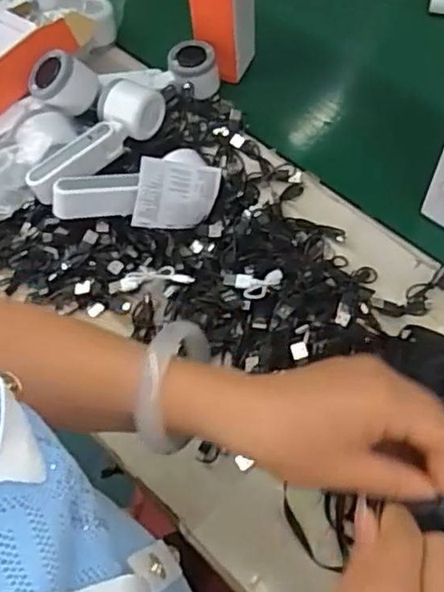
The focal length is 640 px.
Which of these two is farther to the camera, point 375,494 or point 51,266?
point 51,266

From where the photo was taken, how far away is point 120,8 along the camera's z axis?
791mm

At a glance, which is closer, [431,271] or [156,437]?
[156,437]

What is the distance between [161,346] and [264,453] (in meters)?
0.085

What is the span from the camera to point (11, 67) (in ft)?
2.207

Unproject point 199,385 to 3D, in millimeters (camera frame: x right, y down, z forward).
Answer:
(-11, 46, 360)

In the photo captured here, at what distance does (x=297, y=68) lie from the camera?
33.65 inches

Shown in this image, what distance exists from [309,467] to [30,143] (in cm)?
45.4

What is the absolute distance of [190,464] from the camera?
22.56 inches

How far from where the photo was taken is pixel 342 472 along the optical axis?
1.114 ft

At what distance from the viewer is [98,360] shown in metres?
0.383

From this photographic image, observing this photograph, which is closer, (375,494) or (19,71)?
(375,494)

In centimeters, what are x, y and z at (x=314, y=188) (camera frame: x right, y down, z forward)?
(10.1, -11.8, 68.3)

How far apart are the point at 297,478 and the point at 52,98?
49.4 cm

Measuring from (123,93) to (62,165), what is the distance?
103 mm

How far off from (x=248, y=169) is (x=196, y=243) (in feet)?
0.350

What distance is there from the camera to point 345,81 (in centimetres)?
82.8

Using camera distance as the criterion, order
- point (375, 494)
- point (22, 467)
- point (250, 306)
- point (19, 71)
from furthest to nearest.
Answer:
point (19, 71) > point (250, 306) > point (375, 494) > point (22, 467)

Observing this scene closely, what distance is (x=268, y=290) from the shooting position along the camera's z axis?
0.620 metres

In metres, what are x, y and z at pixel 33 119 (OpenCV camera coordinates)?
(-0.194, -0.184, 0.656)

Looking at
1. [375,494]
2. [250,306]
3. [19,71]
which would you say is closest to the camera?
[375,494]

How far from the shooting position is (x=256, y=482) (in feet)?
1.860

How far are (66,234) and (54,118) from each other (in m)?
0.123
